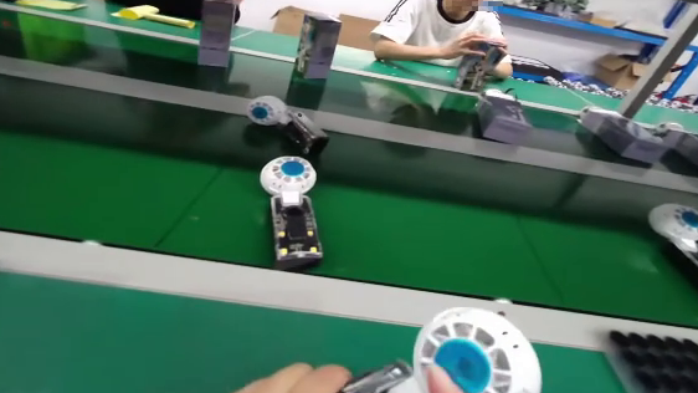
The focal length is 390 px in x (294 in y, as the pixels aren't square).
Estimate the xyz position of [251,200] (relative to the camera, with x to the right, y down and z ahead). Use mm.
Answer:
(-113, 1, 490)

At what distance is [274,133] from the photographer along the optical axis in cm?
65.7

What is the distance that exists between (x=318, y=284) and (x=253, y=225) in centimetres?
11.1

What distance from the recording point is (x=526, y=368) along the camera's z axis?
0.234 metres

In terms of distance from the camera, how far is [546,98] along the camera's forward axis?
112.8 cm

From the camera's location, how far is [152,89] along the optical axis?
2.283ft

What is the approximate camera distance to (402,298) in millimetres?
412

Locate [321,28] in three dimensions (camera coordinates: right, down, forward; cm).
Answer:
(-7.0, -50.2, 80.5)

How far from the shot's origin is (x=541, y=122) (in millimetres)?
1036

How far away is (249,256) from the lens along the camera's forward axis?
0.427m

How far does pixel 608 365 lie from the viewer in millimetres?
396

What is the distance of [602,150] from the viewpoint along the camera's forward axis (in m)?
0.908

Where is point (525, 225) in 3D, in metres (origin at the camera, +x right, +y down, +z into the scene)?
(0.242, 0.049, 0.564)
